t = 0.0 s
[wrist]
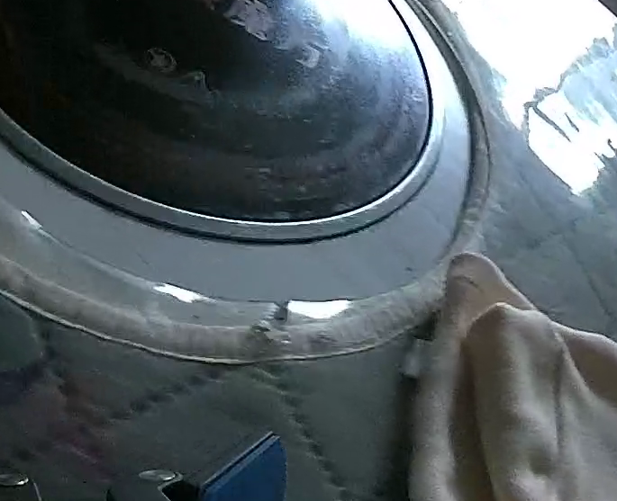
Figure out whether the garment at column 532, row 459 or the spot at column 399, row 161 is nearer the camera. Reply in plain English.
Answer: Of the spot at column 399, row 161 and the garment at column 532, row 459, the camera is closer to the garment at column 532, row 459.
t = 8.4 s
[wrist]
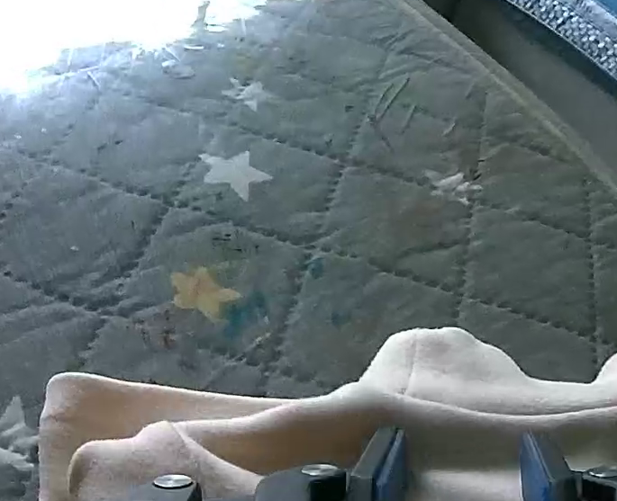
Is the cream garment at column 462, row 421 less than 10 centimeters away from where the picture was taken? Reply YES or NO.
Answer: NO
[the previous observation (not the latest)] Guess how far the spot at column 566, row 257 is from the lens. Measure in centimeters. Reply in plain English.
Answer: From where the picture was taken, the spot at column 566, row 257 is about 29.4 centimeters away.
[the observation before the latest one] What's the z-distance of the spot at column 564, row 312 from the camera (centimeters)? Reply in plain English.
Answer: Measured from the camera, the spot at column 564, row 312 is 26.9 centimeters away.
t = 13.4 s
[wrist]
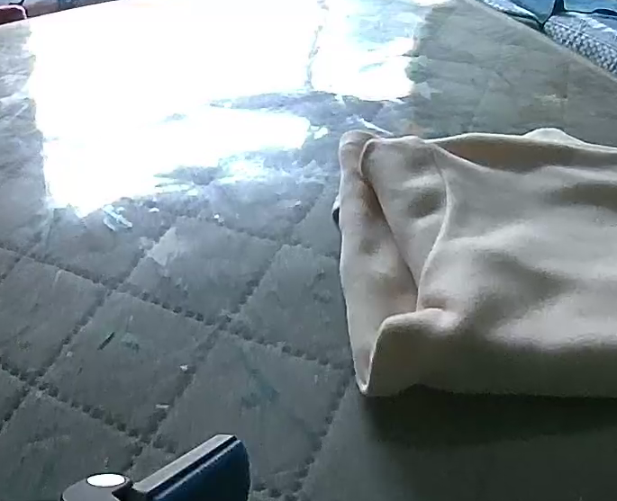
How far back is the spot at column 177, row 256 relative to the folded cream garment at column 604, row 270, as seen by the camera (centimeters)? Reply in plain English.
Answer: Relative to the folded cream garment at column 604, row 270, the spot at column 177, row 256 is further back by 4.1 centimeters.
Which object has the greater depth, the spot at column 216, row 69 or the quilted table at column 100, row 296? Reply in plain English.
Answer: Of the spot at column 216, row 69 and the quilted table at column 100, row 296, the one farther from the camera is the spot at column 216, row 69.
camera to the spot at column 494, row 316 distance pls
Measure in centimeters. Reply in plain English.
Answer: Relative to the camera, the spot at column 494, row 316 sits at a depth of 20.2 centimeters.
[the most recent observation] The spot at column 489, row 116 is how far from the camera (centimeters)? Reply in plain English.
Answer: Relative to the camera, the spot at column 489, row 116 sits at a depth of 39.2 centimeters.
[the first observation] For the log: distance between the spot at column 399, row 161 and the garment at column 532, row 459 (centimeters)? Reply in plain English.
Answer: The straight-line distance between the spot at column 399, row 161 and the garment at column 532, row 459 is 13.7 centimeters.
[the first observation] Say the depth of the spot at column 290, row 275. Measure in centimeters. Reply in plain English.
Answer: The camera is separated from the spot at column 290, row 275 by 21.1 centimeters.
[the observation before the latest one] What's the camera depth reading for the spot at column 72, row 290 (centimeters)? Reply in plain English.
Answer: The distance from the camera to the spot at column 72, row 290 is 21.0 centimeters.
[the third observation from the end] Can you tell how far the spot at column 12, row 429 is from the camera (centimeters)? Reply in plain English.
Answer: The photo places the spot at column 12, row 429 at a depth of 14.1 centimeters.
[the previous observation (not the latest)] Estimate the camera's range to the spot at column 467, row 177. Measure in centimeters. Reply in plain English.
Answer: The spot at column 467, row 177 has a depth from the camera of 28.3 centimeters.
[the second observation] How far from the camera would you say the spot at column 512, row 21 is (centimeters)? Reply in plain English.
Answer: The depth at the spot at column 512, row 21 is 140.3 centimeters.
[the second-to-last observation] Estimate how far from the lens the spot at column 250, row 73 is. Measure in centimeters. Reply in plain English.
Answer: The spot at column 250, row 73 appears at a camera distance of 31.0 centimeters.
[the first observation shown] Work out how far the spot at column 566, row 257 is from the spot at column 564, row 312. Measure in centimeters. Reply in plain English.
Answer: From the spot at column 566, row 257 to the spot at column 564, row 312 it is 3.6 centimeters.
